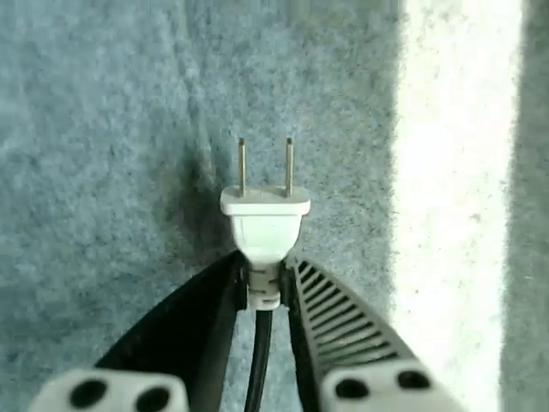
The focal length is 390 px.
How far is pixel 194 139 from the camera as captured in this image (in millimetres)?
132

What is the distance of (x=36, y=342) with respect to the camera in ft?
0.421

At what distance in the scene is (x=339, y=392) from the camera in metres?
0.075

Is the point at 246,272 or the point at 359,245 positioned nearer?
the point at 246,272

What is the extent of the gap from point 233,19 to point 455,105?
94 millimetres

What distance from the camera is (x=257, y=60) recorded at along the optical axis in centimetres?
13.3

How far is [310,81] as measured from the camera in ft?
0.458

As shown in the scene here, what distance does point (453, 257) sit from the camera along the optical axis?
17.0 centimetres

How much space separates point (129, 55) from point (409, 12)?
0.336 feet

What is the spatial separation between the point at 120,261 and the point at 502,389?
0.189 meters

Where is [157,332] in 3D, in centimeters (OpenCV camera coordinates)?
(-2.8, 3.0, 9.2)

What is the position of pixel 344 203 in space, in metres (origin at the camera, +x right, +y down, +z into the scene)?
(0.027, -0.001, 0.151)

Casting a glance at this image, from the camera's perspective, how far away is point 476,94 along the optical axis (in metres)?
0.159

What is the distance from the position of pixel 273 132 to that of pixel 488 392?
16.5 cm

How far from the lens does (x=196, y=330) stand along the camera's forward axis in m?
0.094

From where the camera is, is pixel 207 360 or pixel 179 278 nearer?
pixel 207 360

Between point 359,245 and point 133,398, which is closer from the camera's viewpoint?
point 133,398
